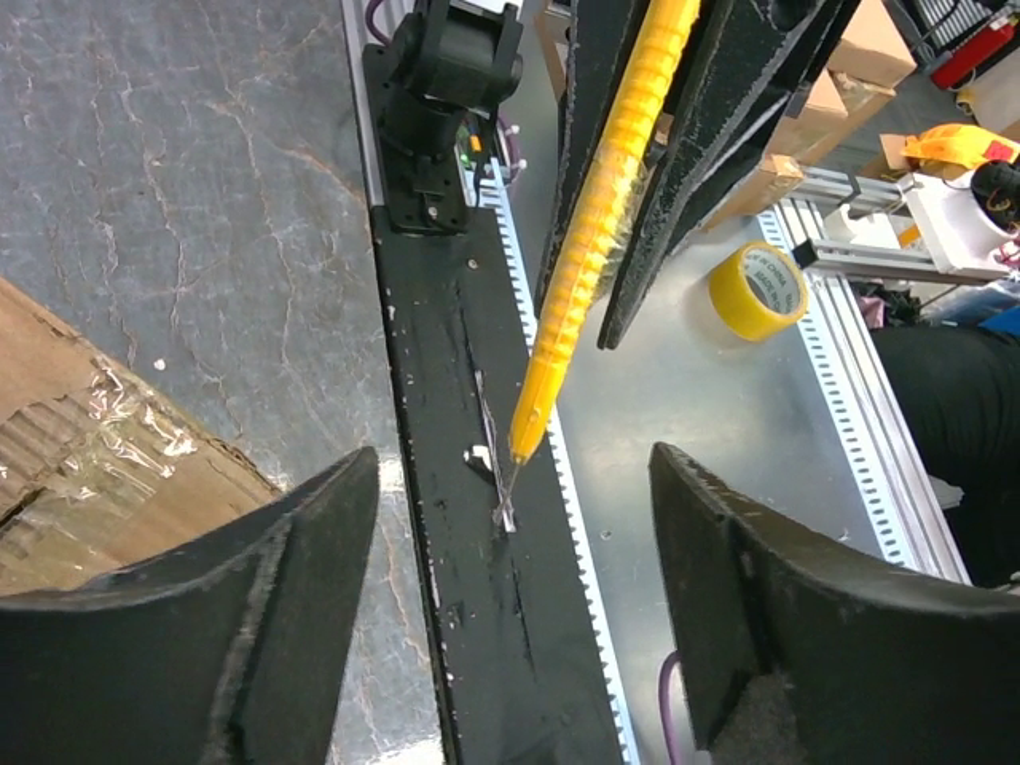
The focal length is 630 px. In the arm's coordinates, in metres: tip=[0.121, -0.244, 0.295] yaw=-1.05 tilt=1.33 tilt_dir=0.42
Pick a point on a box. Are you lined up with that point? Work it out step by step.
Box: at (112, 478)
Spot straight below the gripper: (512, 463)
Error right in the image ≈ -0.101 m
Error up in the image ≈ 0.012 m, ignoring height (the point only appears below the landing spot because of the viewpoint)
Image right, in the arm's axes = (cos(yaw), sin(yaw)) = (cos(-1.05), sin(-1.05)) = (0.498, -0.867)
Image up, in the arm's axes = (-sin(yaw), cos(yaw)) = (0.867, 0.498)
Move = error right × image right + error up × image up = -0.101 × (0.498, -0.867) + 0.012 × (0.867, 0.498) = (-0.040, 0.094) m
Goal = tip + move = (0.121, -0.244) + (-0.040, 0.094) = (0.081, -0.150) m
Length of the move = √((-0.040)² + 0.094²) = 0.102 m
Lined up (within 0.02 m)? 0.102 ≥ 0.02, so no
